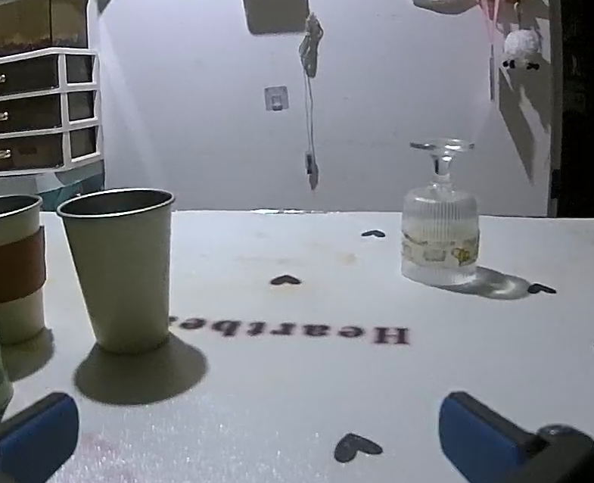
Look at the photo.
The z-distance from the camera to the surface at <356, 400> is twelve inches.
In this image, the depth of the surface at <250, 273> is roughly twenty inches.
The z-distance from the camera to the surface at <10, 305> is fifteen inches.
